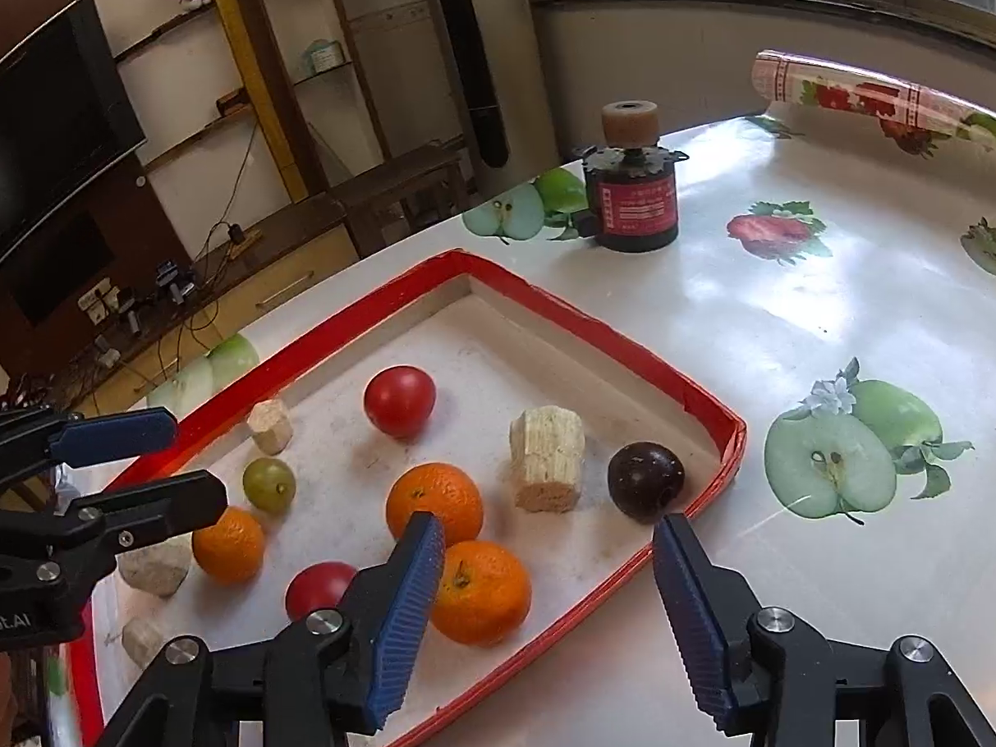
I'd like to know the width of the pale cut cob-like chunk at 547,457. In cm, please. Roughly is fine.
about 3 cm
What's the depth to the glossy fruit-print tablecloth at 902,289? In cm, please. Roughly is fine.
about 24 cm
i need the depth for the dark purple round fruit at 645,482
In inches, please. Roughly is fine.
about 7 in
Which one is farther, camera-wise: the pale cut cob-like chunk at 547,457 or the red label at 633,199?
the red label
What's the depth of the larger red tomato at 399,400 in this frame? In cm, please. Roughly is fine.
about 22 cm
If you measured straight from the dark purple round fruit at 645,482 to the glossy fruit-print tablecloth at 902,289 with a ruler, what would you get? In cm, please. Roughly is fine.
about 21 cm
